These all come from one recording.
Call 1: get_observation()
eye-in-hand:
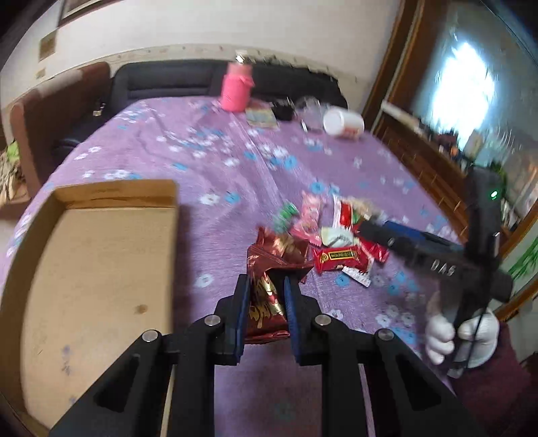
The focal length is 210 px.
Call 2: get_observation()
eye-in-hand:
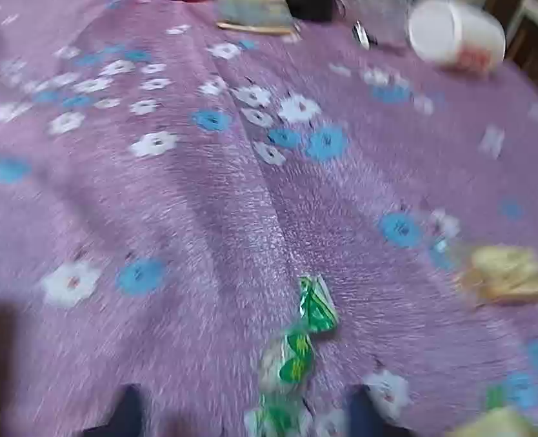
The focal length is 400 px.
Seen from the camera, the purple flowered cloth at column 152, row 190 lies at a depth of 20.1 centimeters.
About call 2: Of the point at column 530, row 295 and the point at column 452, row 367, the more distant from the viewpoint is the point at column 530, row 295.
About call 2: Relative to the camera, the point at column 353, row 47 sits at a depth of 40.4 centimeters.
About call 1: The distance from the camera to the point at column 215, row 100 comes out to 55.9 centimeters.
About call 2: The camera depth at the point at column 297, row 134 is 25.4 centimeters.
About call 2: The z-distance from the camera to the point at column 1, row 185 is 18.4 centimeters.
